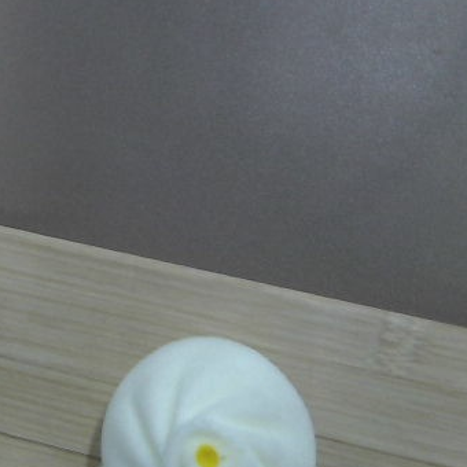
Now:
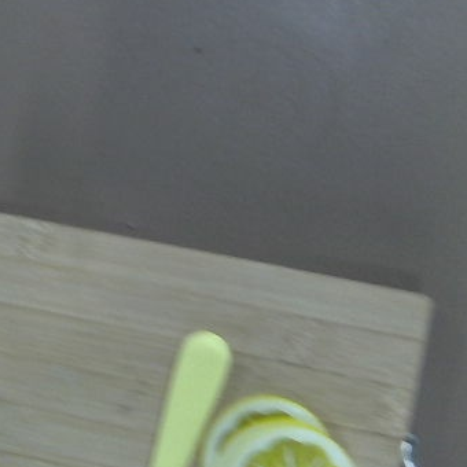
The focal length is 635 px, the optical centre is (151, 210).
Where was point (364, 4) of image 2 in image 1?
out of view
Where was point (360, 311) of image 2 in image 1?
out of view
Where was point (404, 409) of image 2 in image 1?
out of view
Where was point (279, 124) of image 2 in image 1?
out of view
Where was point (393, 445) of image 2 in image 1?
out of view
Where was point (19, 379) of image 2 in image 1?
out of view
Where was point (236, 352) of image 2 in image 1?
out of view
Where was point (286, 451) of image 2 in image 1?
out of view
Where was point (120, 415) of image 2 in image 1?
out of view
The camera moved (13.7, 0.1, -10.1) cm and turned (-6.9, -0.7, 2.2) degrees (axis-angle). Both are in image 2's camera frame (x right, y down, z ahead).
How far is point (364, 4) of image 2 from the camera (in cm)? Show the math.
In image 1: out of view, so can't triangulate
Estimated depth ≈ 31.2 cm
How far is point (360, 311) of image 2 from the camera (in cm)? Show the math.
In image 1: out of view, so can't triangulate
Estimated depth ≈ 28.6 cm
